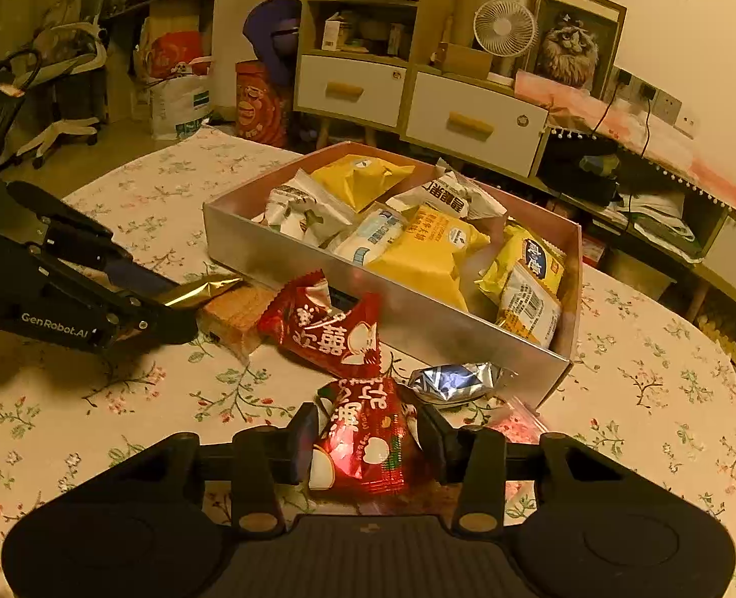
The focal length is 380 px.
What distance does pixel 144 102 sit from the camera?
1.44 meters

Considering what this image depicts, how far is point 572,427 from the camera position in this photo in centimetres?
19.0

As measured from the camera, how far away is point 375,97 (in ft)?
3.19

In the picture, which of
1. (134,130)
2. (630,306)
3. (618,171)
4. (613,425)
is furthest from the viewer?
(134,130)

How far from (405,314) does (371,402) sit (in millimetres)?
77

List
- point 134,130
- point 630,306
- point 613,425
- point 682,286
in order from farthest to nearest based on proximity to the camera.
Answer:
point 134,130, point 682,286, point 630,306, point 613,425

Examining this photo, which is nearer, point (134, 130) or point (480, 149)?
point (480, 149)

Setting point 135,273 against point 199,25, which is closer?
point 135,273

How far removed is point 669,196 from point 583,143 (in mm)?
300

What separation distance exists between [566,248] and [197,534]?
0.34 metres

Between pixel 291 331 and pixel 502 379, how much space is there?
0.12 m

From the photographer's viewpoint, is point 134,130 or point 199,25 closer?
point 199,25

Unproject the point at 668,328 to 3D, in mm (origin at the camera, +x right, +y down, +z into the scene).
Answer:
(297, 24, 283)

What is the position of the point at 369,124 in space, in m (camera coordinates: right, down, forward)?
(0.003, -0.519, 1.033)

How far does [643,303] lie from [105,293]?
0.43 metres

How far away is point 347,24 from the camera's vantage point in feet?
3.06

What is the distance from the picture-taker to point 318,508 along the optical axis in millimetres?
131

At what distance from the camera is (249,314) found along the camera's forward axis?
20.2 centimetres

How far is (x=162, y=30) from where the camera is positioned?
120.1 cm

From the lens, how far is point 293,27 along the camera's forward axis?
3.222 ft

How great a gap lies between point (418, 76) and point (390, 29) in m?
0.26

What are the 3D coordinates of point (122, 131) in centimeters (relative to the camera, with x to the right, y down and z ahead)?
(-132.8, -93.5, 157.0)

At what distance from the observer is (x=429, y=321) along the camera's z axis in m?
0.19
